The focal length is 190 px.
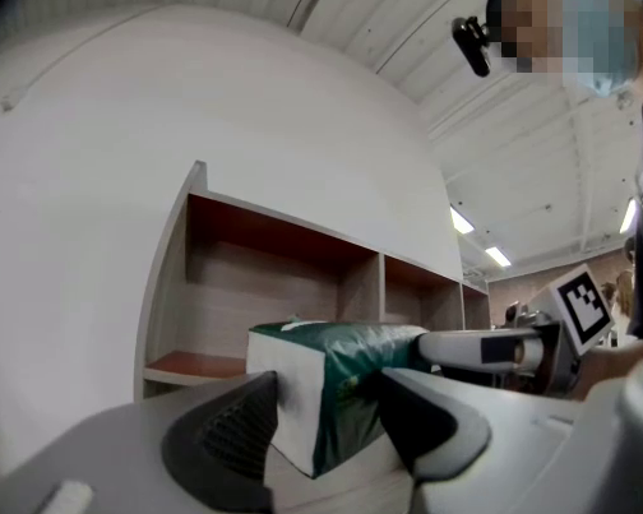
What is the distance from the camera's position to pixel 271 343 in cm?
10.9

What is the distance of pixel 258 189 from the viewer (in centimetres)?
40.9

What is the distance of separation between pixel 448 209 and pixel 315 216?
795 millimetres

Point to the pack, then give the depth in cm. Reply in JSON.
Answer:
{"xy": [333, 383], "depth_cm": 8.7}

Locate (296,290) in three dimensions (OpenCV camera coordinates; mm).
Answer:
(-50, 66, 377)

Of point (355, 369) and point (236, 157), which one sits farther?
point (236, 157)

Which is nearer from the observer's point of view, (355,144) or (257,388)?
(257,388)

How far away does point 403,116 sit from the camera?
3.382 feet

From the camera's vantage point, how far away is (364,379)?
0.317ft

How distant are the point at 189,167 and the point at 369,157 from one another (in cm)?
56.4

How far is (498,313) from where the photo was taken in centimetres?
374.6

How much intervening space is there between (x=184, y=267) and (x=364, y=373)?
293mm

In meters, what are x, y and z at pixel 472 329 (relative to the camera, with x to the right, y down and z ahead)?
(0.556, 0.254, 0.559)

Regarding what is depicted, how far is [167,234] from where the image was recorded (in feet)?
0.61

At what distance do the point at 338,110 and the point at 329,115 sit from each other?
3.25 inches

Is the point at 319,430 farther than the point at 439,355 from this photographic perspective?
No

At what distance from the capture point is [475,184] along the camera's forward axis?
196.9cm

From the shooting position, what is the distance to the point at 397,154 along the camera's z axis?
773mm
